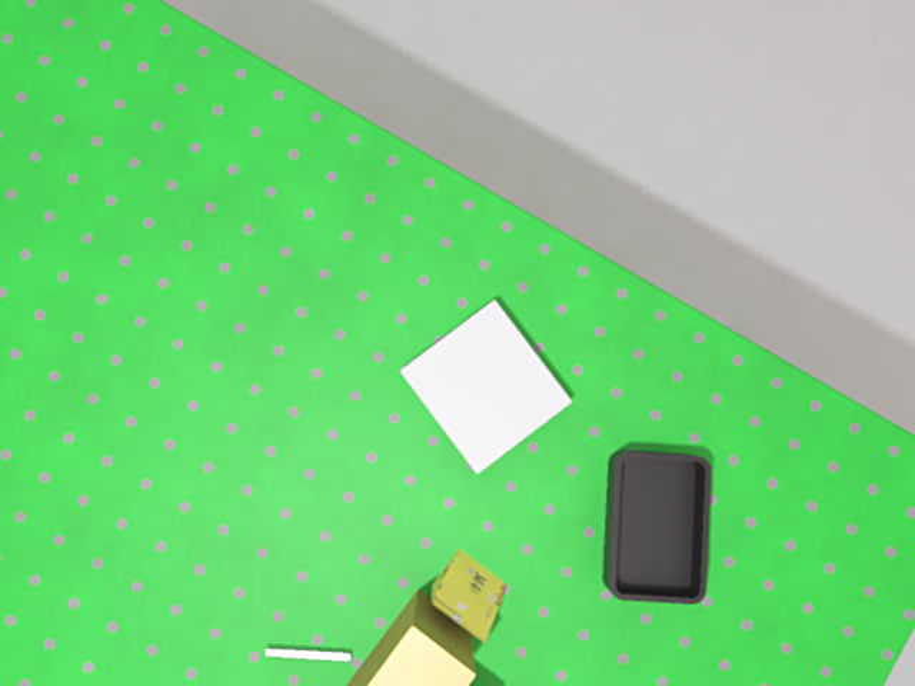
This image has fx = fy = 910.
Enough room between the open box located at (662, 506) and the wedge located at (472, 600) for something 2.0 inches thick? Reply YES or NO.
YES
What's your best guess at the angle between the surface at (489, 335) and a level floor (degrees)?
0°
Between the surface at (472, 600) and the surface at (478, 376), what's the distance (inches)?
6.6 inches
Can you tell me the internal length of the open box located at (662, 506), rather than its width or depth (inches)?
4.0 inches
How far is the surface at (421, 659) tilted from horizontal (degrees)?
0°
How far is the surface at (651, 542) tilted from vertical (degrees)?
90°
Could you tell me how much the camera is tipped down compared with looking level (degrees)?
86°
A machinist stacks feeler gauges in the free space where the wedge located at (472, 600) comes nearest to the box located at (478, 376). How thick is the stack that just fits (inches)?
2.4 inches
